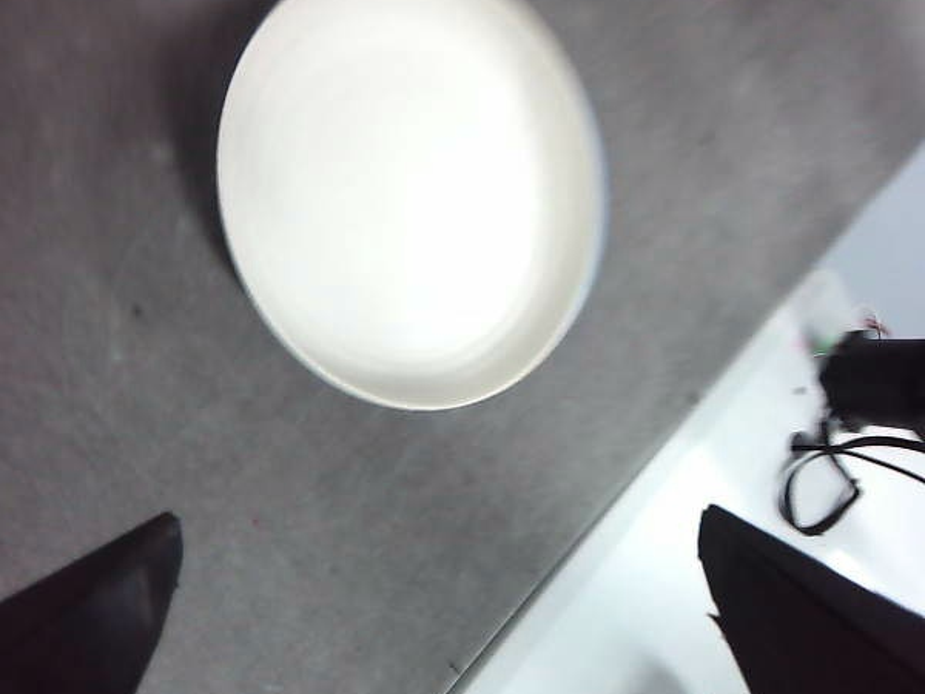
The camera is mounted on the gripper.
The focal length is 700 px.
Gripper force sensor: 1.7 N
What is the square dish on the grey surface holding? The dish is round rather than square, and it looks empty.
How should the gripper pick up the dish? Pinch its rim gently, keeping it level.
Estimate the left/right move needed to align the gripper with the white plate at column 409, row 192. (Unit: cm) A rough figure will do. left by 2
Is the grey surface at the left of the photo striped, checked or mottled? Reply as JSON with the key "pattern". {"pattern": "mottled"}
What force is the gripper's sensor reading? 1.7 N
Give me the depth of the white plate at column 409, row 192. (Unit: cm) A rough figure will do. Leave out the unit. 35
